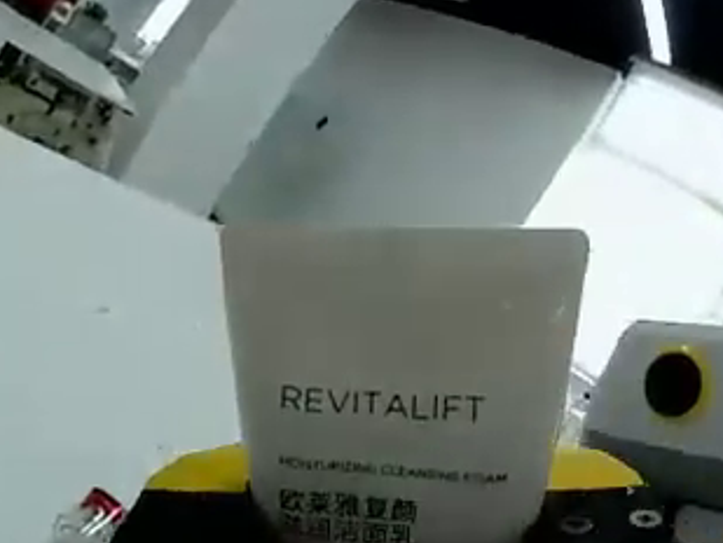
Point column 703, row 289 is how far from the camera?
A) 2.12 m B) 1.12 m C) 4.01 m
A)
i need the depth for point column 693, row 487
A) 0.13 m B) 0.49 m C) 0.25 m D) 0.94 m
A)
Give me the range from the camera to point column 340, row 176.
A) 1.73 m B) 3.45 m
B)
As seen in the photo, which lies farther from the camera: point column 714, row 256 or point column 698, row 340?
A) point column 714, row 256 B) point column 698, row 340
A)
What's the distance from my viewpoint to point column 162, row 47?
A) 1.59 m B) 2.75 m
B)
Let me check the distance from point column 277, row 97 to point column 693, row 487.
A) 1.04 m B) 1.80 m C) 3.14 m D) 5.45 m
C)
